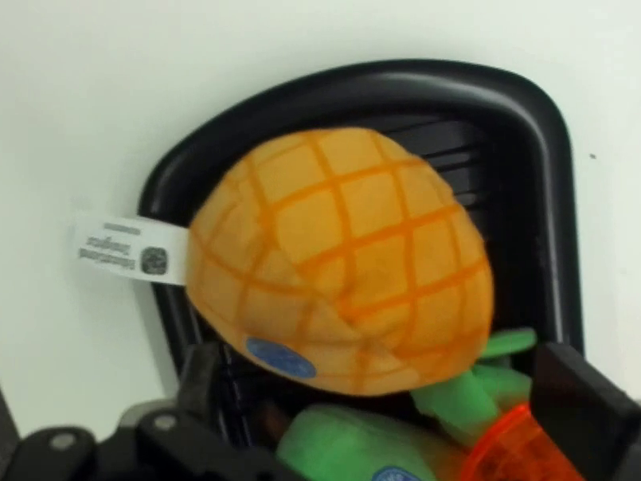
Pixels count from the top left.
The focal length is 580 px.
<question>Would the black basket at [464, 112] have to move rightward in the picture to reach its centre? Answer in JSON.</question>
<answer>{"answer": "no"}</answer>
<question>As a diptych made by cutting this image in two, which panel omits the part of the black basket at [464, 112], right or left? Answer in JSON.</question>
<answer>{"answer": "left"}</answer>
